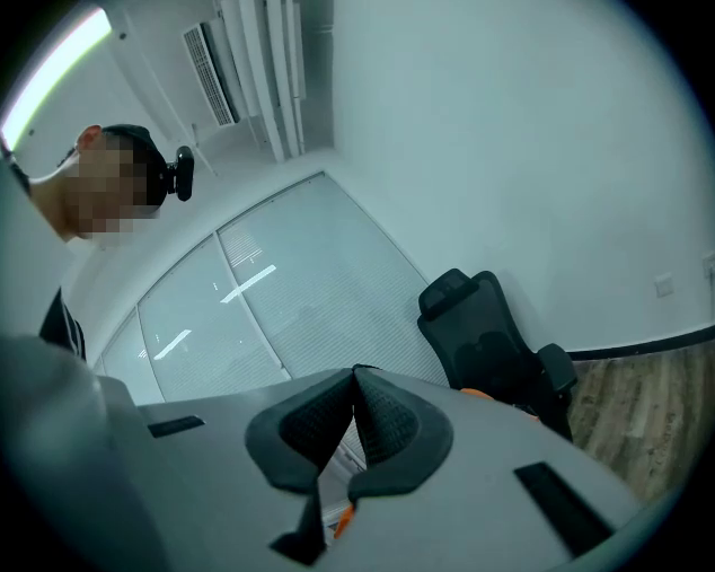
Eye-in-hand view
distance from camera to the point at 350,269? Roughly 1164 mm from the viewpoint.
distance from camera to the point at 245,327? Roughly 971 mm from the viewpoint.
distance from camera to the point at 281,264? Roughly 1126 mm from the viewpoint.
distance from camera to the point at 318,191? Roughly 1355 mm from the viewpoint.
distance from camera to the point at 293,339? Roughly 993 mm from the viewpoint.
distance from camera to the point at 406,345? Roughly 1046 mm from the viewpoint.
